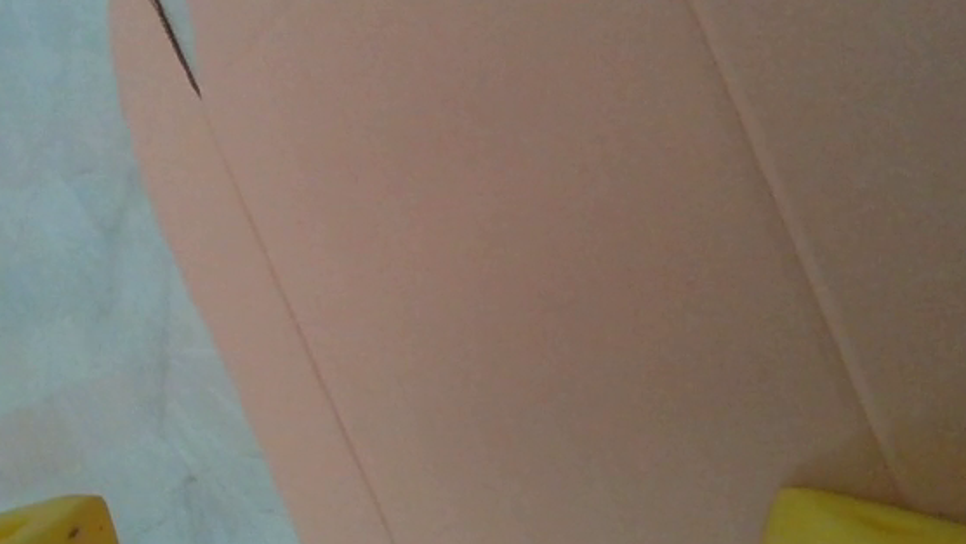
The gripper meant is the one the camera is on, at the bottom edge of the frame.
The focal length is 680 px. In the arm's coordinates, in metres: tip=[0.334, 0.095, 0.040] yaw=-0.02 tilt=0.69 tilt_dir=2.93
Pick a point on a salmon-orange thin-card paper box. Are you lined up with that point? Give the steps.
Salmon-orange thin-card paper box: at (569, 171)
Going straight down, the gripper lands at: (551, 431)
Offset right in the picture ≈ 0.001 m
Offset up in the picture ≈ 0.045 m
Picture right, in the arm's axes = (cos(yaw), sin(yaw)) = (cos(-0.02), sin(-0.02)) = (1.000, -0.020)
Picture up, in the arm's axes = (-sin(yaw), cos(yaw)) = (0.020, 1.000)
Move = offset right * picture right + offset up * picture up = 0.001 * (1.000, -0.020) + 0.045 * (0.020, 1.000) = (0.002, 0.045) m
Goal = tip + move = (0.334, 0.095) + (0.002, 0.045) = (0.336, 0.140) m
Length of the move = sqrt(0.002^2 + 0.045^2) = 0.045 m
Lined up (within 0.02 m)? 0.045 >= 0.02, so no
